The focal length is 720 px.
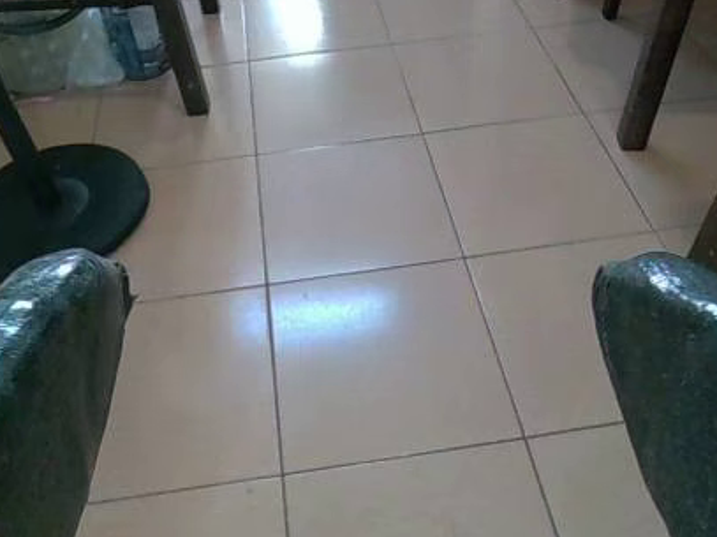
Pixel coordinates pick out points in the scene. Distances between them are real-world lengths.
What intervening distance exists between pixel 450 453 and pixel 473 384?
3.70 inches

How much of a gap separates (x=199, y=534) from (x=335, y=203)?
51.1cm

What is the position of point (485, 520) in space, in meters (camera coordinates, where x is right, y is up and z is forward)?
(0.138, -0.275, 0.792)

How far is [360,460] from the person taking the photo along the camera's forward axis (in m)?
0.84

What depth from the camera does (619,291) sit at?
95 millimetres

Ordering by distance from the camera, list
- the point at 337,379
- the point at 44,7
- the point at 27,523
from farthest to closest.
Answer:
1. the point at 44,7
2. the point at 337,379
3. the point at 27,523

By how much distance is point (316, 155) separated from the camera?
1.16 metres

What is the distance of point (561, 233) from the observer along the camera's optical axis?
3.380 ft

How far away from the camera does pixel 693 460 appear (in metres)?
0.08

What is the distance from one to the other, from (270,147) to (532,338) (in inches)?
21.13

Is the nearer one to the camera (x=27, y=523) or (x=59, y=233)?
(x=27, y=523)

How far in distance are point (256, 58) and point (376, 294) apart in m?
0.60

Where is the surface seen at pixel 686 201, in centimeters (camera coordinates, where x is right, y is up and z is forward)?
(47.9, 9.9, 105.6)

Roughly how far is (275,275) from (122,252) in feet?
0.79

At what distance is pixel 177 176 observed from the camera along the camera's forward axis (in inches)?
45.24

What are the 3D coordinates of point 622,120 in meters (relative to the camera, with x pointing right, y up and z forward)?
(0.414, 0.232, 1.125)

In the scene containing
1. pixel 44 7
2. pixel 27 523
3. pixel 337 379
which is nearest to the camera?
pixel 27 523

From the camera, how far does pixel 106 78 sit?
127.7 cm

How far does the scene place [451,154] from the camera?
3.758 feet

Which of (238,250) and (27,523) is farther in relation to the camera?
(238,250)

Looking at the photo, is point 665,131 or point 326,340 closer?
point 326,340

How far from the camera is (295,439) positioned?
2.822ft

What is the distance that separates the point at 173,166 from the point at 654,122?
789mm
